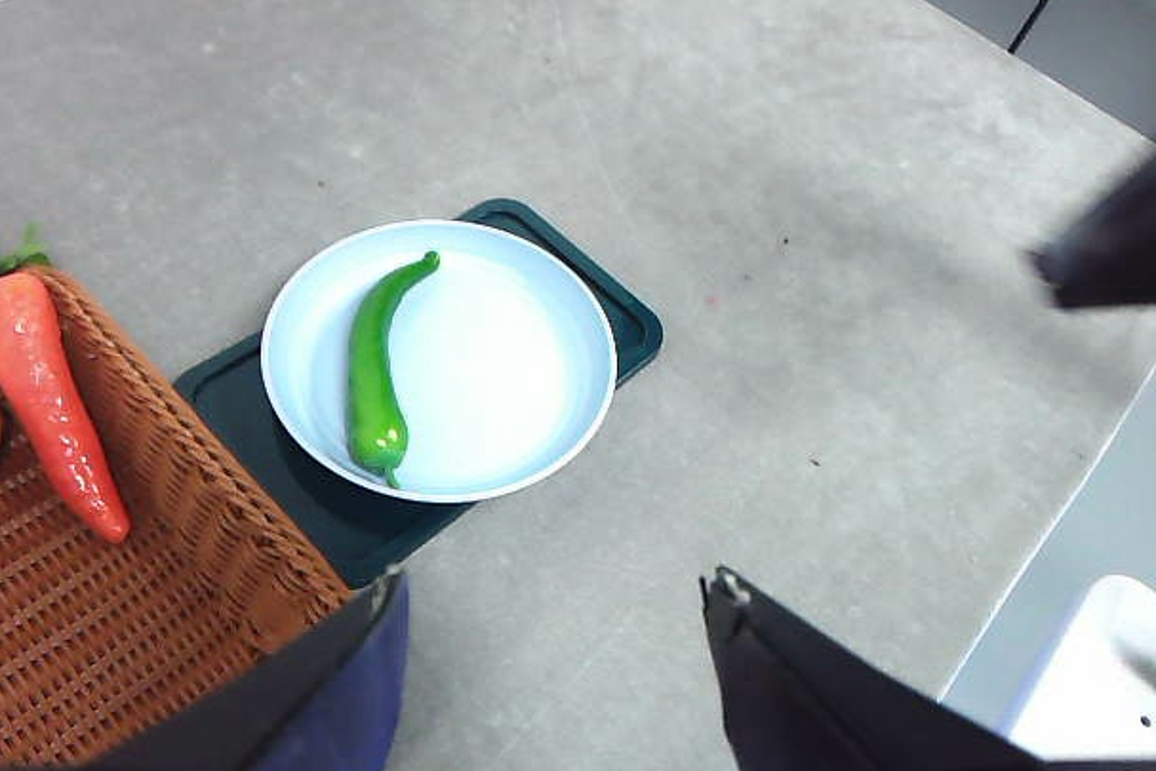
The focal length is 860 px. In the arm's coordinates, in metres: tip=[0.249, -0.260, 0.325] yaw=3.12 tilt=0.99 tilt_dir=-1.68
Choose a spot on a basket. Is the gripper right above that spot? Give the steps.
Basket: at (111, 632)
Going straight down, the gripper lands: below the image
Offset right in the image ≈ -0.171 m
Offset up in the image ≈ 0.107 m
Image right, in the arm's axes = (cos(yaw), sin(yaw)) = (cos(3.12), sin(3.12)) = (-1.000, 0.022)
Image up, in the arm's axes = (-sin(yaw), cos(yaw)) = (-0.022, -1.000)
Move = offset right × image right + offset up × image up = -0.171 × (-1.000, 0.022) + 0.107 × (-0.022, -1.000) = (0.169, -0.111) m
Goal = tip + move = (0.249, -0.260) + (0.169, -0.111) = (0.418, -0.371) m
Distance to move = √(0.169² + (-0.111)²) = 0.202 m
Lined up (within 0.02 m)? 0.202 ≥ 0.02, so no
